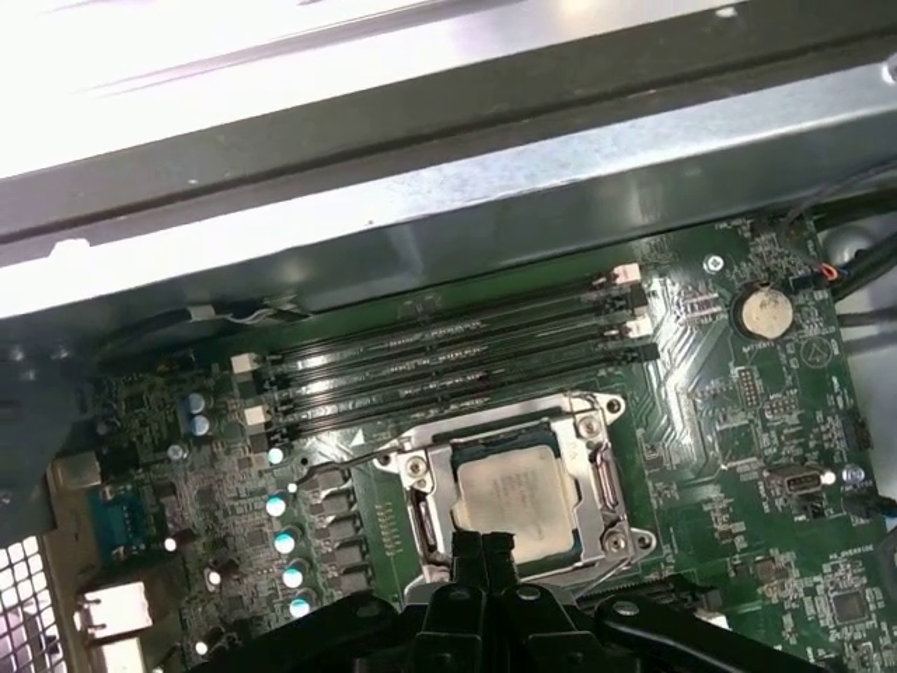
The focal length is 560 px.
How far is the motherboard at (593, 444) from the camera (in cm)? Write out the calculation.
True size ≈ 30.2 cm
Edge pixels: (93, 444), (868, 444)
Size in pixels = 868 - 93 = 775 px
Depth = focal length · true size / size in pixels = 560 · 30.2 / 775 = 21.8 cm
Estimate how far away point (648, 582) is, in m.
0.220
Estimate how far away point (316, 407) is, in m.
0.222
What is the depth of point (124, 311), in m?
0.152
